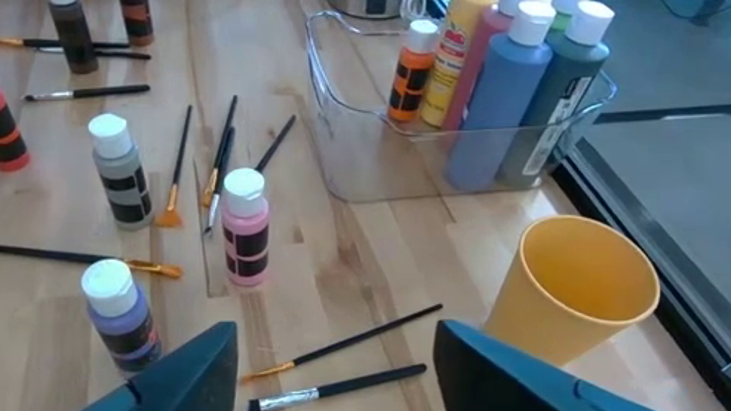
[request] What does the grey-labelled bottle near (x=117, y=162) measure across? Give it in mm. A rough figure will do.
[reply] 31
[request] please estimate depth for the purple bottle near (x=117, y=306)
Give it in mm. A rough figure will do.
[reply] 268
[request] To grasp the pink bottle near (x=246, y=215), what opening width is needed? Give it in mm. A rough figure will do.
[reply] 31
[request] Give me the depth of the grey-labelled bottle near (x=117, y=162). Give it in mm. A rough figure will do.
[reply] 361
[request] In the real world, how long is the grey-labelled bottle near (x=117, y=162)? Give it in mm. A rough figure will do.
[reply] 100
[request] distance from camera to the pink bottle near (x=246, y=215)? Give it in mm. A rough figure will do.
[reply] 328
